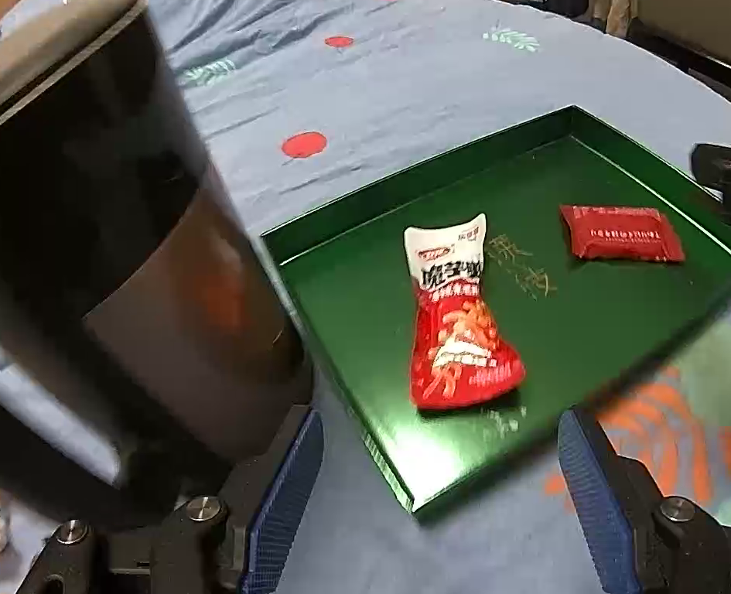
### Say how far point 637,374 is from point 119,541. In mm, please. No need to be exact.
A straight line from point 637,374 to point 119,541 would be 251 millimetres long.

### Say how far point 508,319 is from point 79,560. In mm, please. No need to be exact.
A straight line from point 508,319 to point 79,560 would be 264 millimetres long.

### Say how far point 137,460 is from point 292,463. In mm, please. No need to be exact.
A straight line from point 137,460 to point 292,463 would be 112 millimetres long.

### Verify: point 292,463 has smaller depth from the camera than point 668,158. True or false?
True.

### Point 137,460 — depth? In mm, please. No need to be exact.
The range from the camera to point 137,460 is 171 millimetres.

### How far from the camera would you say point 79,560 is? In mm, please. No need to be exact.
Point 79,560 has a depth from the camera of 63 millimetres.

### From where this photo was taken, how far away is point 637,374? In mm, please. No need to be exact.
The estimated depth of point 637,374 from the camera is 229 millimetres.

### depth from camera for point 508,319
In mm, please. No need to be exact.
Point 508,319 sits 284 millimetres from the camera.

